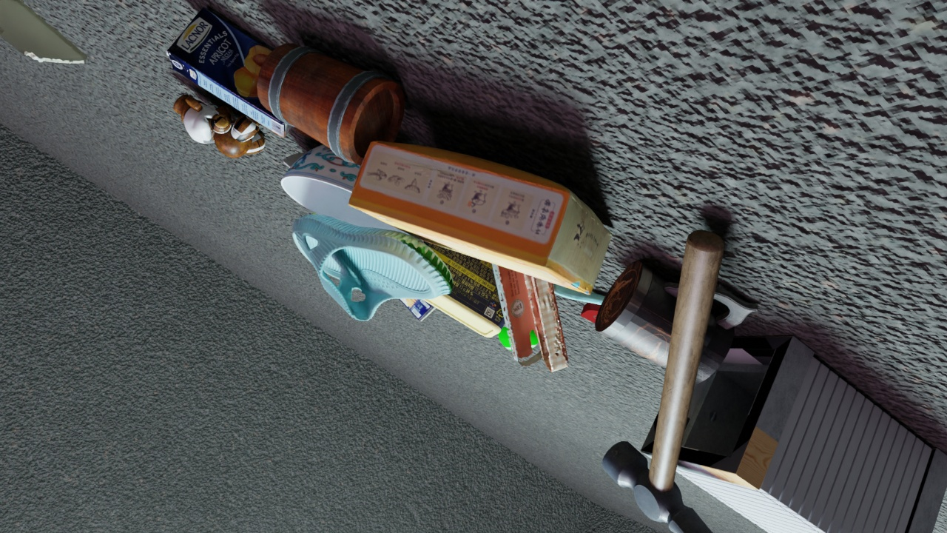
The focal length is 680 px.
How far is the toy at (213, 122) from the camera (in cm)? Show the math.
Edge pixels: (173, 106), (264, 148)
Physical size ≈ 13.3 cm
Apparent size = √((264 − 173)² + (148 − 106)²) = 100 px
Depth = focal length × physical size ÷ apparent size = 680 × 13.3 ÷ 100 = 90.4 cm
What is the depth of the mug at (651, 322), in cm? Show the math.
Edge pixels: (611, 286), (729, 347)
Physical size ≈ 12.8 cm
Apparent size = √((729 − 611)² + (347 − 286)²) = 133 px
Depth = focal length × physical size ÷ apparent size = 680 × 12.8 ÷ 133 = 65.4 cm
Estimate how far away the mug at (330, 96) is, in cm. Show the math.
Edge pixels: (257, 79), (398, 130)
Physical size ≈ 13.9 cm
Apparent size = √((398 − 257)² + (130 − 79)²) = 150 px
Depth = focal length × physical size ÷ apparent size = 680 × 13.9 ÷ 150 = 63.0 cm
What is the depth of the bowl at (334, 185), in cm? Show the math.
Edge pixels: (289, 166), (397, 230)
Physical size ≈ 13.4 cm
Apparent size = √((397 − 289)² + (230 − 166)²) = 126 px
Depth = focal length × physical size ÷ apparent size = 680 × 13.4 ÷ 126 = 72.3 cm
